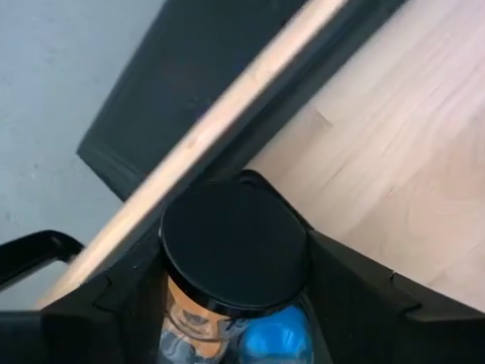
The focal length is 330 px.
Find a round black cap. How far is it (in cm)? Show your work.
Location: (233, 236)
Endpoints: (165, 250), (306, 250)
Size in pixels = 306 − 165 = 141 px
Real size ≈ 4.2 cm
Distance = focal length × real size ÷ size in pixels = 330 × 4.2 ÷ 141 = 9.8 cm
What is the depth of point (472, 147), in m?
0.159
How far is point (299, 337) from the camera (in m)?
0.149
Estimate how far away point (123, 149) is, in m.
0.553
